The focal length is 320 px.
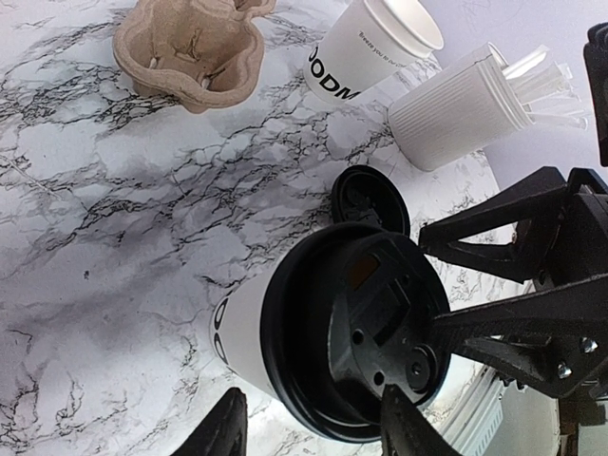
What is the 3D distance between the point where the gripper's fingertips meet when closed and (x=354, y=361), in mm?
19

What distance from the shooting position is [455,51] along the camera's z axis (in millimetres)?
592

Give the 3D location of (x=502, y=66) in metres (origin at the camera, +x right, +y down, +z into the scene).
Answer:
(0.234, -0.205, 0.306)

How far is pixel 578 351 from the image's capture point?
88 mm

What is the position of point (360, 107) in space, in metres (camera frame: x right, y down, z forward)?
(0.058, -0.145, 0.346)

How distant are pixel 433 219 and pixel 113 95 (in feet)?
1.17

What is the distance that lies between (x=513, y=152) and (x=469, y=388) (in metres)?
0.47

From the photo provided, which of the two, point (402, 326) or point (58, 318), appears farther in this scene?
point (58, 318)

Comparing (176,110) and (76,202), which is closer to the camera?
(76,202)

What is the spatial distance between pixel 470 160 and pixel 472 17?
357mm

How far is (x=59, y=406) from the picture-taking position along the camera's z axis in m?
0.12

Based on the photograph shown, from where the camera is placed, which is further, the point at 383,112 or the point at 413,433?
the point at 383,112

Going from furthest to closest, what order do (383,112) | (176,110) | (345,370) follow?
(383,112), (176,110), (345,370)

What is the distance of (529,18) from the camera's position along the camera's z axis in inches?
17.48

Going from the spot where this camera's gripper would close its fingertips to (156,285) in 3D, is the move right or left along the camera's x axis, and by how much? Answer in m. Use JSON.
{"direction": "left", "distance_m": 0.095}

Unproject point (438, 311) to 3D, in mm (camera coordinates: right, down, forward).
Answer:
(54, 32, 124)

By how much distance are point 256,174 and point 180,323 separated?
12.4 cm

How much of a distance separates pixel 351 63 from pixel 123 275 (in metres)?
0.25

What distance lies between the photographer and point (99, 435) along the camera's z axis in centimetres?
13.2

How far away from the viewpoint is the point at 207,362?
18.5cm

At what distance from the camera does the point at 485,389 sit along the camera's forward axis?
1.204 feet

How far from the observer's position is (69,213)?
0.16 m

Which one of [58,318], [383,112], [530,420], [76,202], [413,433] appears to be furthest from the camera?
[530,420]

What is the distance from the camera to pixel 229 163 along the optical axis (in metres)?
0.23

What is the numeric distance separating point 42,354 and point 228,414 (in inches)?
5.51

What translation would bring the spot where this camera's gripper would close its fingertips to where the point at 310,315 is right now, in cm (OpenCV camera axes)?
(-0.1, -2.8, 0.4)

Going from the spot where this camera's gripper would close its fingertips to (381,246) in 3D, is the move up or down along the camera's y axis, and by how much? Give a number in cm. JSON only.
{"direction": "up", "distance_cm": 4.9}
